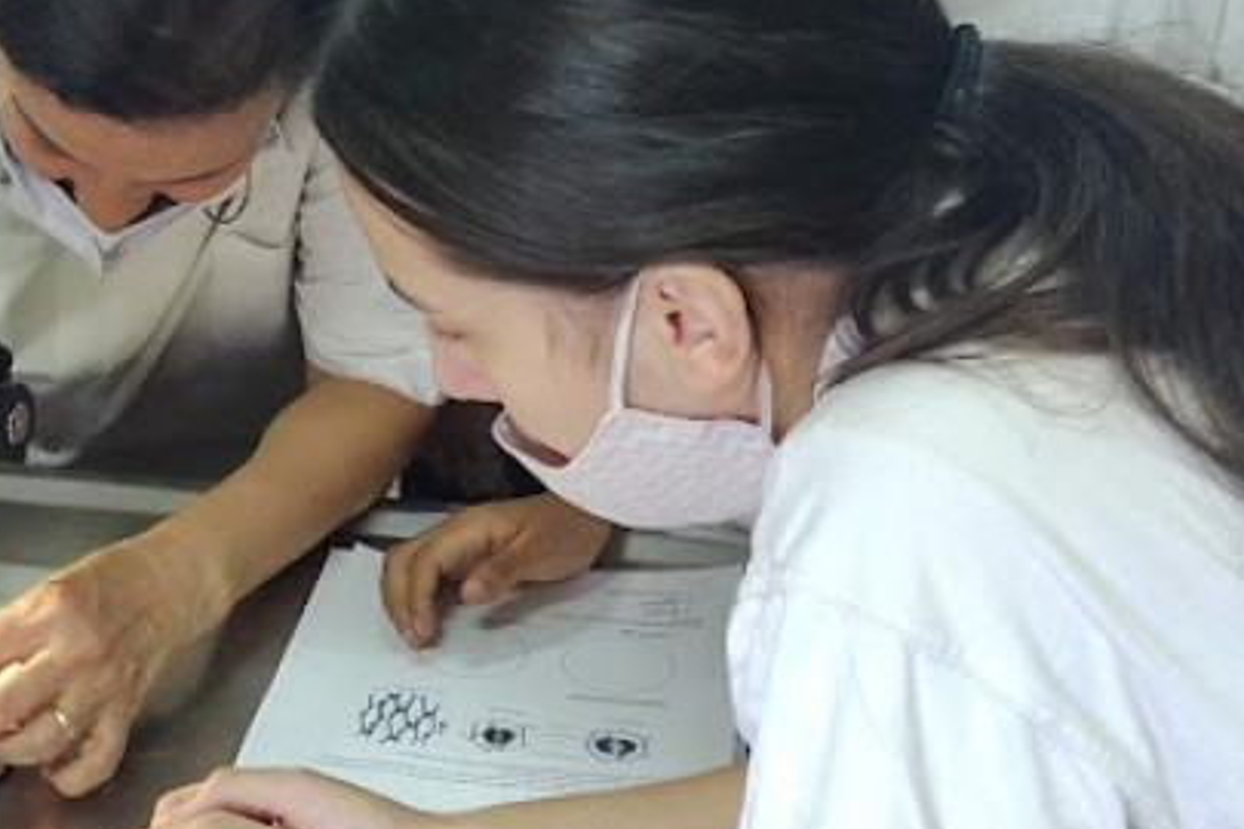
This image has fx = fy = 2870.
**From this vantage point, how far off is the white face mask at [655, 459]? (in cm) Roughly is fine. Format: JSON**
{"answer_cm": 126}

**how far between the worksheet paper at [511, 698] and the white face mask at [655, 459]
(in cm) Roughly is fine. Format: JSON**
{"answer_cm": 22}

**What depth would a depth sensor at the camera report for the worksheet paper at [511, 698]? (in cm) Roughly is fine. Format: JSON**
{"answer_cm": 142}

